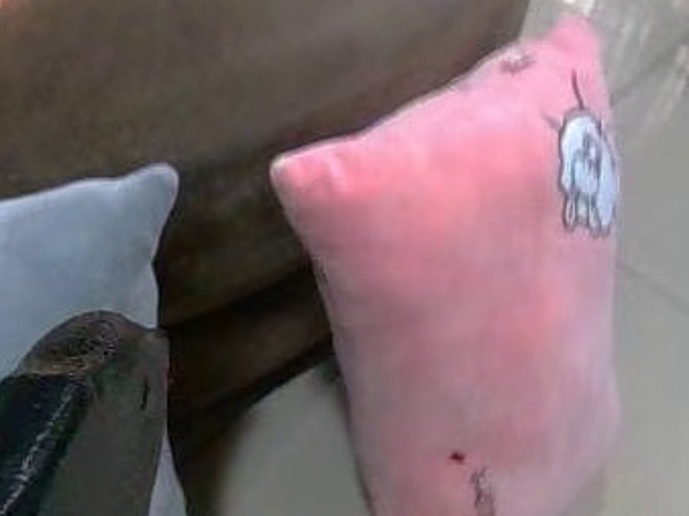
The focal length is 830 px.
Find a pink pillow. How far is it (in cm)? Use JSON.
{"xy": [482, 329], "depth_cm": 50.1}
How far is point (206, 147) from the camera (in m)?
0.43
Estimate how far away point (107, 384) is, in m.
0.08
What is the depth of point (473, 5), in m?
0.54
